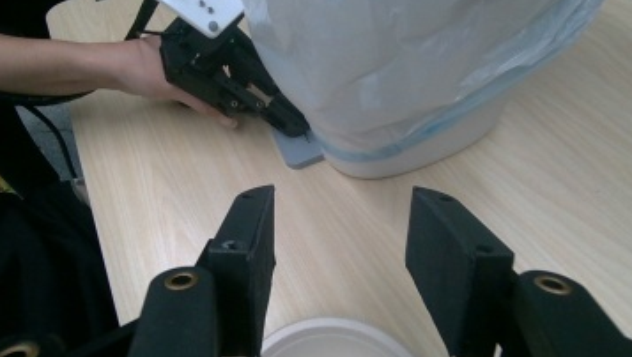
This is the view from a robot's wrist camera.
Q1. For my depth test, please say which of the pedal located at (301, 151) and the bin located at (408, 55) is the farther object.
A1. pedal

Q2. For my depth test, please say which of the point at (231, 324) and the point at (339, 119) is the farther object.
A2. point at (339, 119)

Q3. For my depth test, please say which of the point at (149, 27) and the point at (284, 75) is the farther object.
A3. point at (149, 27)

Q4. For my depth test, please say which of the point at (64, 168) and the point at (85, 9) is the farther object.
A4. point at (64, 168)

